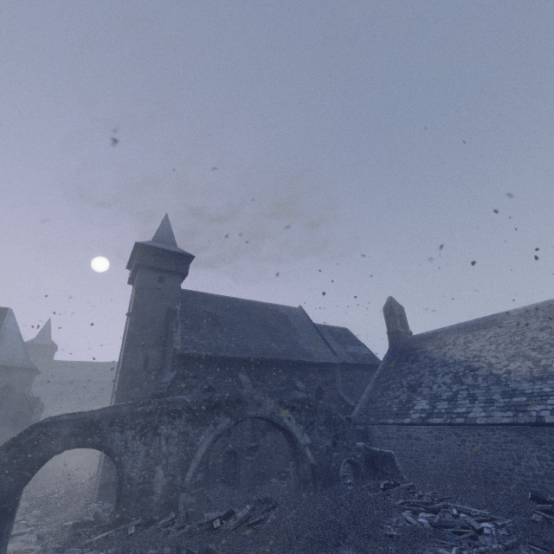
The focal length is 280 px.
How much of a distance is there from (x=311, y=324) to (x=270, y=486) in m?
14.6

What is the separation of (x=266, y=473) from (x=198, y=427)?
7.43 m

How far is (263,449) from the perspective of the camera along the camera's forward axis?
671 inches

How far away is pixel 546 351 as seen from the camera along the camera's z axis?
14.1 metres

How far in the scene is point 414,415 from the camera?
1638 centimetres

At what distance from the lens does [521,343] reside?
1559 centimetres

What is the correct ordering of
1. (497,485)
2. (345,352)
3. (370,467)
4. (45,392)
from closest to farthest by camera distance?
1. (497,485)
2. (370,467)
3. (345,352)
4. (45,392)

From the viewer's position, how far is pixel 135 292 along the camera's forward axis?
63.0ft

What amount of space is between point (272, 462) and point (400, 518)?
29.3 feet

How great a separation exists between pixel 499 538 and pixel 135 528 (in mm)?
11674

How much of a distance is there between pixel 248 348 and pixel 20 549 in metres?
12.9

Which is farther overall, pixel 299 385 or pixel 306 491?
pixel 299 385

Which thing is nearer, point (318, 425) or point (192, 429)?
point (192, 429)

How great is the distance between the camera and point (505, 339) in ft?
54.4

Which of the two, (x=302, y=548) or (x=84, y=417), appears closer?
(x=302, y=548)

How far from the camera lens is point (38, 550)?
9148 mm

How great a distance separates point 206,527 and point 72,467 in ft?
77.3

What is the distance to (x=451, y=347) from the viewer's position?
19219 mm

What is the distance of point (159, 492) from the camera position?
10516 mm

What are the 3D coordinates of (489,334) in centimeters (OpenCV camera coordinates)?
(1375, 372, 1792)

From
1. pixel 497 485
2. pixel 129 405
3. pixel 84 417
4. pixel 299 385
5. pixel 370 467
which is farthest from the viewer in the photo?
pixel 299 385

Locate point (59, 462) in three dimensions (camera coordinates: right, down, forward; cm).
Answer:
(-2198, 1875, 2797)

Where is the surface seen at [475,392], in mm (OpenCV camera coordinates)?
(10651, 6196, 14852)
